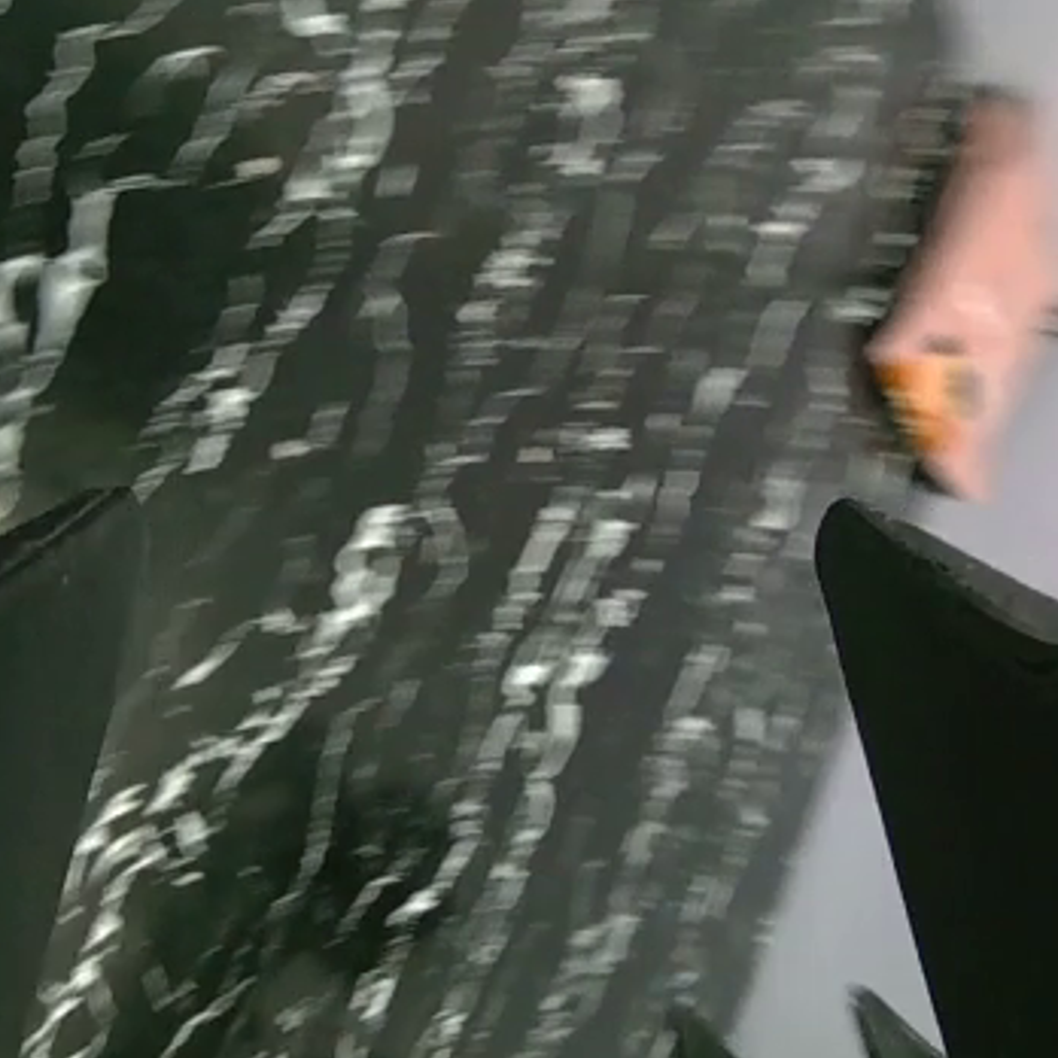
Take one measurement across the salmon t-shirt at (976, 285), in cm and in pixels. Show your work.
Physical size: about 25.3 cm
Edges: (910, 452), (1041, 124)
Size in the image = sqrt((1041 - 910)^2 + (452 - 124)^2) = 353 px
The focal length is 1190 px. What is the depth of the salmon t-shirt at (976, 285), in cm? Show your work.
Depth = focal length * physical size / size in the image = 1190 * 25.3 / 353 = 85.3 cm
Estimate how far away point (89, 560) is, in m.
0.132
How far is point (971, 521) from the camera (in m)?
0.975
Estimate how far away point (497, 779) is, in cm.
51.1
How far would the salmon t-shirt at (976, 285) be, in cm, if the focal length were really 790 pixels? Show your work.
Depth = focal length * physical size / size in the image = 790 * 25.3 / 353 = 56.6 cm
